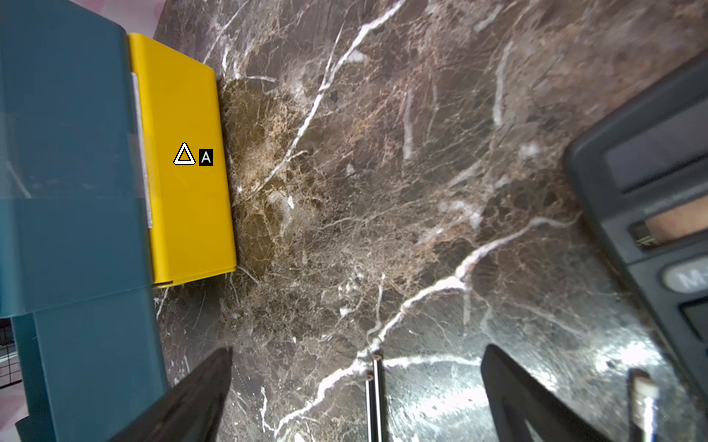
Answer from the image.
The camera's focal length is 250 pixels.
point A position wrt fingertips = Left: 15.7 centimetres; up: 3.8 centimetres; forward: 16.8 centimetres.
